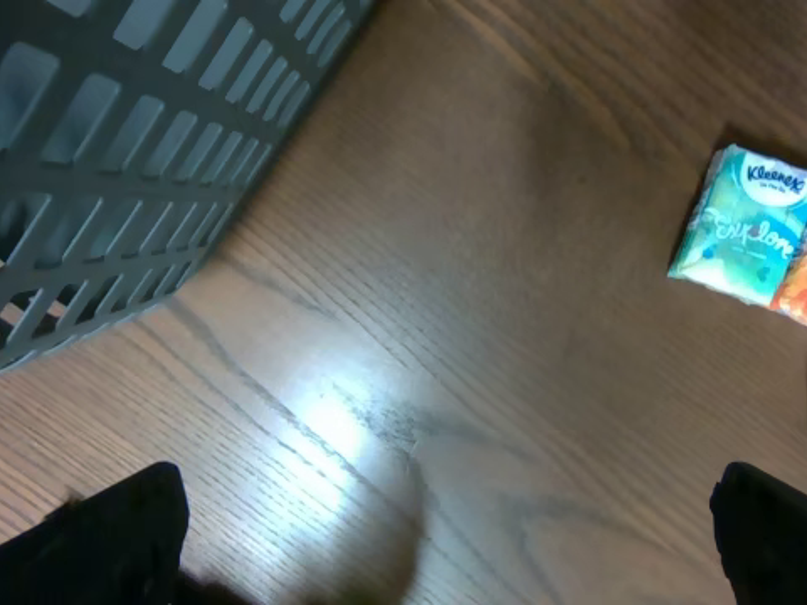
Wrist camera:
Which side of the image, right or left, is farther from the teal tissue pack?
left

If a pan meant to centre the teal tissue pack went the right way but far too far, which edge of the view would the teal tissue pack drift toward, right or left?
left

